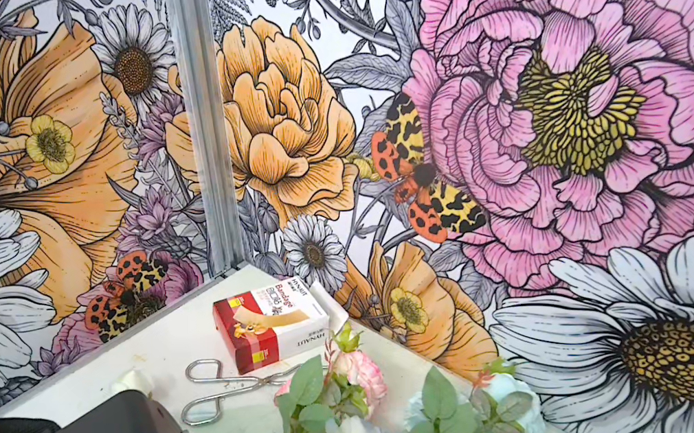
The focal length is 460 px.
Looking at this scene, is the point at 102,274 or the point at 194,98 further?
the point at 194,98

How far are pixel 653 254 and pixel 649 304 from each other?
4.5 centimetres

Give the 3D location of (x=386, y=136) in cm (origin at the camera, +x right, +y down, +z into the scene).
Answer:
(3.9, -7.7, 54.4)

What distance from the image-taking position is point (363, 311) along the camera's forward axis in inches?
26.29

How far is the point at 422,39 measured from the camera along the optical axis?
0.48 m

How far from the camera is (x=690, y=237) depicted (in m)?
0.40

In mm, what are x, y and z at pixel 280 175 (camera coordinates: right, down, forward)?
(-99, -50, 672)

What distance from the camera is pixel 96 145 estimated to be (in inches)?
22.71

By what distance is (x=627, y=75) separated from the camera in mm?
397

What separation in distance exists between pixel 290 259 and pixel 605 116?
45.1 cm

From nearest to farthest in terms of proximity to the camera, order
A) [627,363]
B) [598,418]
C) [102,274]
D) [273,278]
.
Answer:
[627,363]
[598,418]
[102,274]
[273,278]

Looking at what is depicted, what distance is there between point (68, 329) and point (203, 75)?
38.5cm

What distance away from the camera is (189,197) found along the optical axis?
0.71 m

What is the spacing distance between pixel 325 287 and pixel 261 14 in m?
0.35

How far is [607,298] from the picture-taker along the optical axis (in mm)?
454

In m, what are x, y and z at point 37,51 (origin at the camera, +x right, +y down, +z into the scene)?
(-0.344, -0.168, 0.507)

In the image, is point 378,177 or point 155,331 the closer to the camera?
point 378,177

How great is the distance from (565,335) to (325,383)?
0.25 meters

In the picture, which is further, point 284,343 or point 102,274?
point 102,274

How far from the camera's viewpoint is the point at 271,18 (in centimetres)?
58.1

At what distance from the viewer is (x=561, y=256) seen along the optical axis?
1.535ft

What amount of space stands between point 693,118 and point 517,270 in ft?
0.59

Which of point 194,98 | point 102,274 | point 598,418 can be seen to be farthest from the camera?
point 194,98
